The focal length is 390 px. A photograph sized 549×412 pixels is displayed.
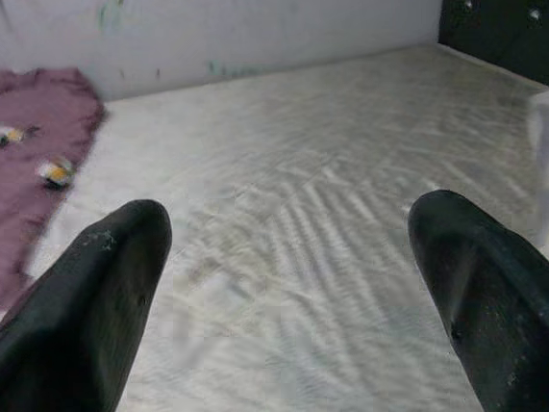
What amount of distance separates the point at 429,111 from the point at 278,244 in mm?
582

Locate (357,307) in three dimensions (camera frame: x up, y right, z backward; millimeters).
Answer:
(-133, 108, -520)

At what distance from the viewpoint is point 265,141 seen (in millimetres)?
934

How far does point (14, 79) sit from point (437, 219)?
142.8 centimetres

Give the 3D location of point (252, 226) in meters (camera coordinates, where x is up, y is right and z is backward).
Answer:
(-0.036, -0.038, -0.681)

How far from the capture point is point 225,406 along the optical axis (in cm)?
43.4

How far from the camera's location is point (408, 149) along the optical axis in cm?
83.6

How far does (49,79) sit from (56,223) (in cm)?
66.0

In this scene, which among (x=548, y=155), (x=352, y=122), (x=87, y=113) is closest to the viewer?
(x=548, y=155)

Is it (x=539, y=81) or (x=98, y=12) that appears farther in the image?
(x=98, y=12)

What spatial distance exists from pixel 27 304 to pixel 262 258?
56.0 cm

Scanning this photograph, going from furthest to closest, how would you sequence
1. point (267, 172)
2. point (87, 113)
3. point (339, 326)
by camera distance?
point (87, 113), point (267, 172), point (339, 326)

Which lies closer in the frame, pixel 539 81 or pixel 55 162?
pixel 55 162

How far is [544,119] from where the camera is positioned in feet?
2.42

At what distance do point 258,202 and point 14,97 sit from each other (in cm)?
89.5

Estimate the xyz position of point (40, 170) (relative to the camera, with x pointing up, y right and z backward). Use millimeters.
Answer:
(78, -517, -861)

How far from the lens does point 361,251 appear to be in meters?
0.60

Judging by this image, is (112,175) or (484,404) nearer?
(484,404)

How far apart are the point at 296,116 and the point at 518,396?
1.00 m

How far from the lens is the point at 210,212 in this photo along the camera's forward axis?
2.394 ft

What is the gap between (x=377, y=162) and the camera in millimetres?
809

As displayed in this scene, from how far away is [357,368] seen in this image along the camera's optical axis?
45.3 cm

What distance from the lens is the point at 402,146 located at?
2.774 feet
